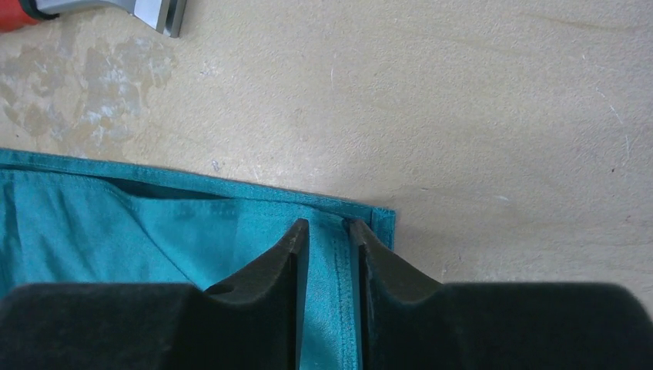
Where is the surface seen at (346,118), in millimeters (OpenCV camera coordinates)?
(6, -32, 148)

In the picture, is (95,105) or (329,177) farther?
(95,105)

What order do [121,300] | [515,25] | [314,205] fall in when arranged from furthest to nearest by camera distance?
[314,205] > [515,25] > [121,300]

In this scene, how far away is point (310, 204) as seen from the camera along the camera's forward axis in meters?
0.159

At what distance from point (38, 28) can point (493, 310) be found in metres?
0.254

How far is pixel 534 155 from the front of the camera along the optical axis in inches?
5.17

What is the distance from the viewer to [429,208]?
146mm

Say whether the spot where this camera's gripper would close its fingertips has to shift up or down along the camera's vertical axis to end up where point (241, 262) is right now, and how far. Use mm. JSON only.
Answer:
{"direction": "down", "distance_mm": 22}

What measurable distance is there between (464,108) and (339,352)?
0.130m

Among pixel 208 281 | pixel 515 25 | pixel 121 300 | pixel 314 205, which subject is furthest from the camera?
pixel 208 281

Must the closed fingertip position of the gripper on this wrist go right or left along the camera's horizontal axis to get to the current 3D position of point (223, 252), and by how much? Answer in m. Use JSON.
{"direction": "left", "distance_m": 0.056}

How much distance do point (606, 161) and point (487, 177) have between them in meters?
0.042

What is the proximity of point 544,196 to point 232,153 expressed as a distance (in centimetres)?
14.0

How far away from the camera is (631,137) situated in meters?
0.122

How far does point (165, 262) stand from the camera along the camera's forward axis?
187mm

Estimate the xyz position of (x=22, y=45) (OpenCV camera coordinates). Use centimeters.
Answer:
(-17.6, -8.2, 18.7)

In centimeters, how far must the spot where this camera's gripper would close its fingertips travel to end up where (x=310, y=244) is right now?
2.0

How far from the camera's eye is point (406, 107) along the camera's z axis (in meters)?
0.141

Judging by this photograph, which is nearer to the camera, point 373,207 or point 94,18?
point 373,207

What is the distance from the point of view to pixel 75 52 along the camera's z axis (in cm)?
17.9

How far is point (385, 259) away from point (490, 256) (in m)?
0.071

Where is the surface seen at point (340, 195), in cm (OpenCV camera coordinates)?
(0.4, 0.2, 15.5)

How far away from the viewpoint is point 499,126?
0.133 metres

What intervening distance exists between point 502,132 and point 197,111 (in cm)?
14.0

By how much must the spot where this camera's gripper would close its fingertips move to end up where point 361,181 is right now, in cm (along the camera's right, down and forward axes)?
(1.5, -1.9, 0.2)

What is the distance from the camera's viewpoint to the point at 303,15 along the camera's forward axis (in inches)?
5.71
